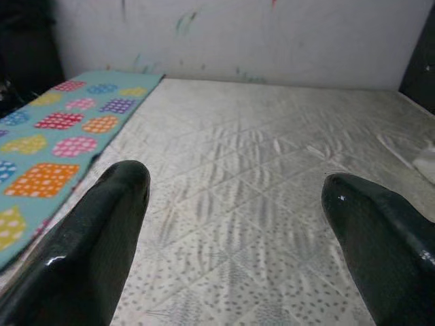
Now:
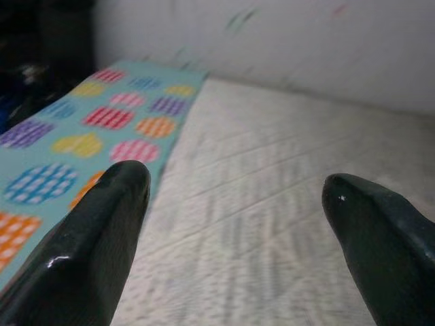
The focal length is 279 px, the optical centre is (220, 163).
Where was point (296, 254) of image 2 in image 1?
[196, 214]
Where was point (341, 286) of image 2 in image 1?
[230, 235]
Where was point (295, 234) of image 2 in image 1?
[202, 199]
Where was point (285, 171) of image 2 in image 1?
[212, 150]
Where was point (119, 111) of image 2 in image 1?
[71, 114]
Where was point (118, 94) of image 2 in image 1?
[74, 101]
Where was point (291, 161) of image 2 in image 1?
[221, 141]
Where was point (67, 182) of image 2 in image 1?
[7, 174]
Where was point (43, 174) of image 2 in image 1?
out of view
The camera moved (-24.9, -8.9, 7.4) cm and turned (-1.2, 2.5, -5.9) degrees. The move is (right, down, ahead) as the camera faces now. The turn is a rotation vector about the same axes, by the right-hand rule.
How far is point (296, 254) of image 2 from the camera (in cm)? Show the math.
Same point in image 1: (196, 214)
Lens distortion: small
Without the rotation = (196, 214) rotated by (1.2, -2.5, 5.9) degrees = (179, 205)
Shift in x = 179 - 296 = -117 px
Pixels from centre = 179 - 220 = -41 px
Depth = (focal length * move right - pixels from centre * move ahead) / shift = (279 * (-24.9) - (-41) * 7.4) / (-117) = (-6947.1 - (-303.4)) / (-117) = -6643.7 / (-117) = 56.8 cm
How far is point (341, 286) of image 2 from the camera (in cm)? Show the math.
Same point in image 1: (230, 235)
Lens distortion: small
Without the rotation = (230, 235) rotated by (1.2, -2.5, 5.9) degrees = (211, 229)
Shift in x = 211 - 341 = -130 px
Pixels from centre = 211 - 220 = -9 px
Depth = (focal length * move right - pixels from centre * move ahead) / shift = (279 * (-24.9) - (-9) * 7.4) / (-130) = (-6947.1 - (-66.6)) / (-130) = -6880.5 / (-130) = 52.9 cm
